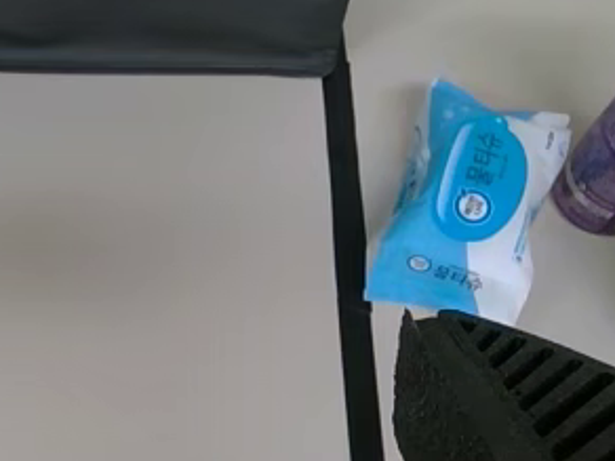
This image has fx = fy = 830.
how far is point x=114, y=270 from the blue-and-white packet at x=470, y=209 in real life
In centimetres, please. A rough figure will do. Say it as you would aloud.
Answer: Twenty centimetres.
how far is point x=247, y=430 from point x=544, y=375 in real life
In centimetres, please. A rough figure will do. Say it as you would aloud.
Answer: Thirty-six centimetres.
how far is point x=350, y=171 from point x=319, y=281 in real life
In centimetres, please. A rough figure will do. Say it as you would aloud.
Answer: Eight centimetres.
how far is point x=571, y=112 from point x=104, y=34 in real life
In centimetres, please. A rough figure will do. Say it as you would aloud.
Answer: Thirty-one centimetres.
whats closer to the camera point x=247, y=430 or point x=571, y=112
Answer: Point x=247, y=430.
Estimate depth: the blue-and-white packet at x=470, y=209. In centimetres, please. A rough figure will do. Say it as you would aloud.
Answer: Forty-seven centimetres.
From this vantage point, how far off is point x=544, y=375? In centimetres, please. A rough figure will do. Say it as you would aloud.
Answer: Ten centimetres.
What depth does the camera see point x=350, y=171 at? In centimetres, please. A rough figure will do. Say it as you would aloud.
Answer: Fifty-three centimetres.
